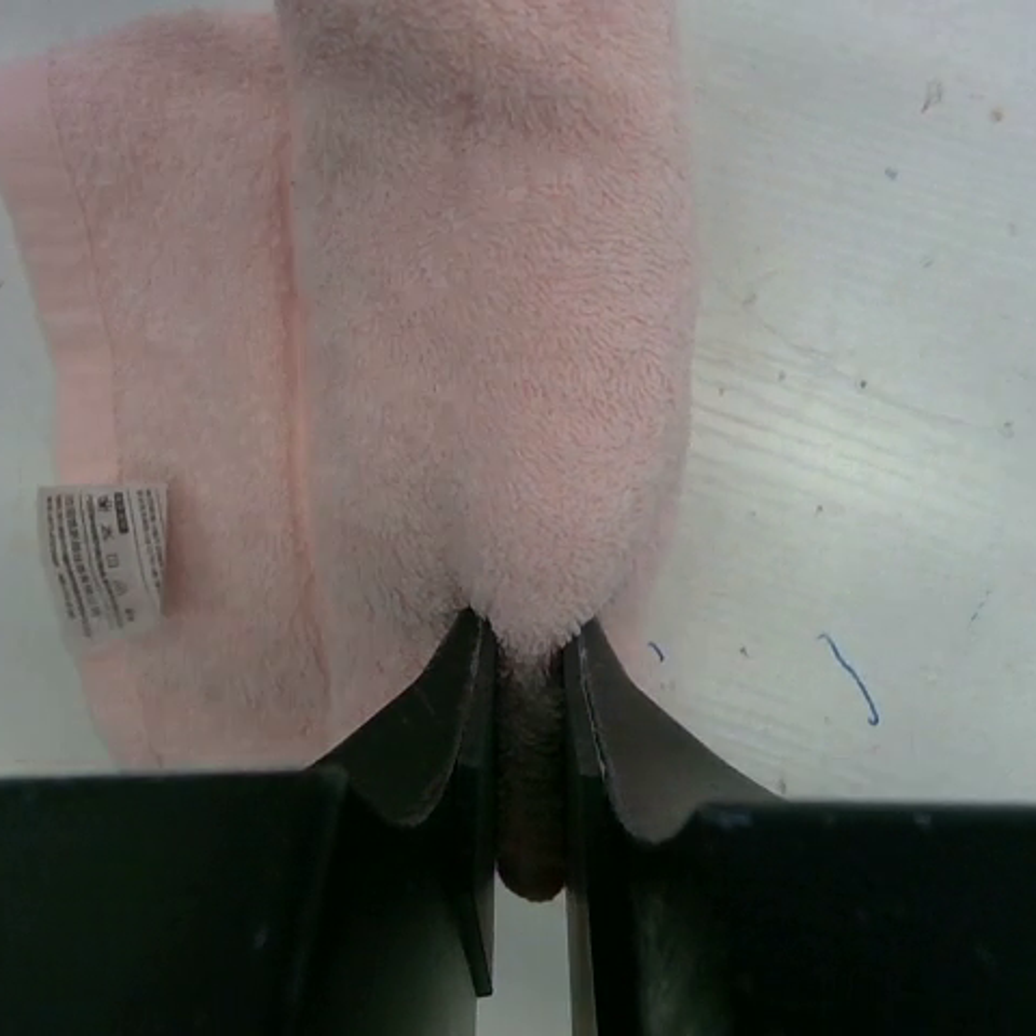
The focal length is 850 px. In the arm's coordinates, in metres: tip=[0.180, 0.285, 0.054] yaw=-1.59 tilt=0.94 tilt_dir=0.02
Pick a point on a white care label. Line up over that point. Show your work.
White care label: at (102, 534)
Going straight down, the gripper lands at: (531, 633)
Gap right in the image ≈ -0.095 m
Gap up in the image ≈ 0.020 m
Image right, in the arm's axes = (cos(yaw), sin(yaw)) = (cos(-1.59), sin(-1.59)) = (-0.019, -1.000)
Image up, in the arm's axes = (-sin(yaw), cos(yaw)) = (1.000, -0.019)
Move = gap right × image right + gap up × image up = -0.095 × (-0.019, -1.000) + 0.020 × (1.000, -0.019) = (0.022, 0.095) m
Goal = tip + move = (0.180, 0.285) + (0.022, 0.095) = (0.202, 0.380) m
Length of the move = √(0.022² + 0.095²) = 0.098 m
Lined up already (within 0.02 m)? 0.098 ≥ 0.02, so no
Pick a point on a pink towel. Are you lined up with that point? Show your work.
Pink towel: at (409, 421)
Going straight down, the gripper lands at: (531, 633)
Gap right in the image ≈ -0.022 m
Gap up in the image ≈ 0.038 m
Image right, in the arm's axes = (cos(yaw), sin(yaw)) = (cos(-1.59), sin(-1.59)) = (-0.019, -1.000)
Image up, in the arm's axes = (-sin(yaw), cos(yaw)) = (1.000, -0.019)
Move = gap right × image right + gap up × image up = -0.022 × (-0.019, -1.000) + 0.038 × (1.000, -0.019) = (0.038, 0.021) m
Goal = tip + move = (0.180, 0.285) + (0.038, 0.021) = (0.218, 0.306) m
Length of the move = √(0.038² + 0.021²) = 0.043 m
Lined up (within 0.02 m)? 0.043 ≥ 0.02, so no
